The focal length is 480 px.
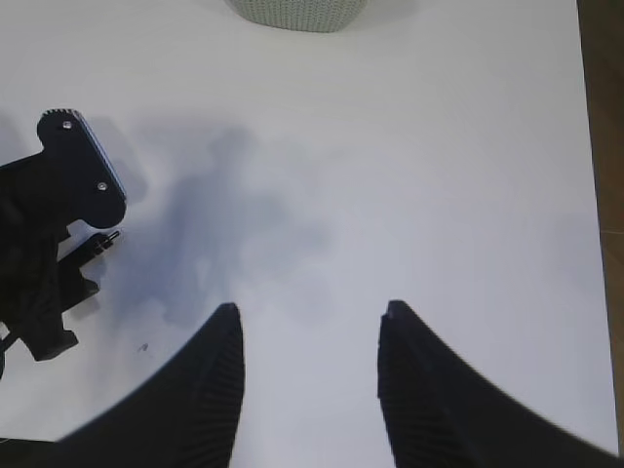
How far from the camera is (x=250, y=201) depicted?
0.422m

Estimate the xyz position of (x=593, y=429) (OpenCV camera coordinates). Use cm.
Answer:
(22.9, 17.5, 39.5)

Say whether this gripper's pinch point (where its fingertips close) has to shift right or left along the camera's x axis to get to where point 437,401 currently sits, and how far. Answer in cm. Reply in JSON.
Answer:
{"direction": "right", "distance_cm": 2.1}

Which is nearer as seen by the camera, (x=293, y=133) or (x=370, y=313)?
(x=370, y=313)

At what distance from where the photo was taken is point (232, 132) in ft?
1.436

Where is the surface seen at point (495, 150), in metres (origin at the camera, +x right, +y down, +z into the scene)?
(0.171, -0.062, 0.452)

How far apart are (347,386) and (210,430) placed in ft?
1.066

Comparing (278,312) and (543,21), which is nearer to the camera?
(278,312)

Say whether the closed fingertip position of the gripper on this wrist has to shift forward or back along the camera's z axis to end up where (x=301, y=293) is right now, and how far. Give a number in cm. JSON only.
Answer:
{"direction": "forward", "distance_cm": 28.3}

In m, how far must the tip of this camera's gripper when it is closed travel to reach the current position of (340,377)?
0.290

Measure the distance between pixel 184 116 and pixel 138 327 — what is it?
0.189 meters

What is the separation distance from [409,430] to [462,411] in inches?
0.95

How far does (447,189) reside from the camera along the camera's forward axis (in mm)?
439

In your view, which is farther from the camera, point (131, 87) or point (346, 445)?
point (131, 87)

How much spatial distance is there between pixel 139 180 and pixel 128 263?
0.073 m

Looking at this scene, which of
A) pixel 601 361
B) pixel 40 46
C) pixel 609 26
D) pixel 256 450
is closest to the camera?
pixel 256 450

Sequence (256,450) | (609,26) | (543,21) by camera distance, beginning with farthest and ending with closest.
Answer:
1. (609,26)
2. (543,21)
3. (256,450)

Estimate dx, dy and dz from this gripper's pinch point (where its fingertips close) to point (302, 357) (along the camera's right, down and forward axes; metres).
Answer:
(-0.008, 0.090, 0.271)

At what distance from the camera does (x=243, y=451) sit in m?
0.371

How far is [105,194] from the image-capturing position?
26.2 centimetres

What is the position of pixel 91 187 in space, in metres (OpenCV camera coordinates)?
(-0.120, -0.015, 0.259)

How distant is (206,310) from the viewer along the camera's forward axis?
1.297ft

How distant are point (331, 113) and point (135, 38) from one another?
0.198 m

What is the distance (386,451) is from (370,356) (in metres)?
0.072

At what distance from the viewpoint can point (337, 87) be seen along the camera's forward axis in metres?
0.458

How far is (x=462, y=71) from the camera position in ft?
1.548

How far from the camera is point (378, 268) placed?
1.361 feet
